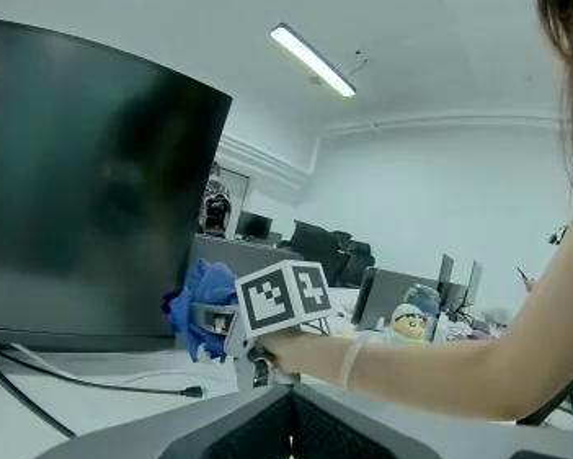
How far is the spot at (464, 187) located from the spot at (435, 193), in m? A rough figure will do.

0.3 m.

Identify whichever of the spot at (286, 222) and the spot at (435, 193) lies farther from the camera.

The spot at (286, 222).

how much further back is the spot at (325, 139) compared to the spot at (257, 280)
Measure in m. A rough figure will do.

3.7 m.

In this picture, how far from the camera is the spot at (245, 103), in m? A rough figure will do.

3.3 m.

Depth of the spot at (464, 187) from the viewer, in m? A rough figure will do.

2.4 m.

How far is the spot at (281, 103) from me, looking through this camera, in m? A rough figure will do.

3.7 m.

